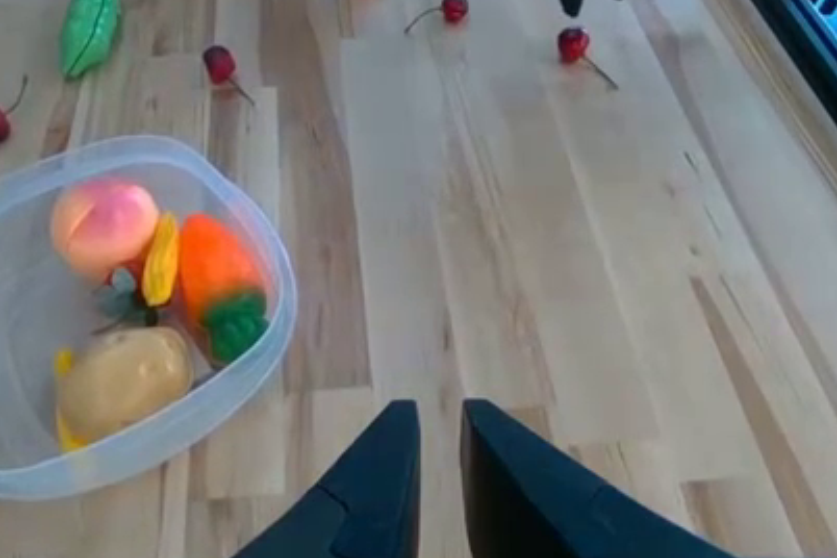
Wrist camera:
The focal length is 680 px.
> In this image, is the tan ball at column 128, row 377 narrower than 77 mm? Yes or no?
Yes.
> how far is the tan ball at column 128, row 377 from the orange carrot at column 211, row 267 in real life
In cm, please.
6.9 cm.
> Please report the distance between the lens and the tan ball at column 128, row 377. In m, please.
0.284 m.
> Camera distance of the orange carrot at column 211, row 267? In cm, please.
32.4 cm.
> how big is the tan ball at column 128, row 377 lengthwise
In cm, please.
5.9 cm.
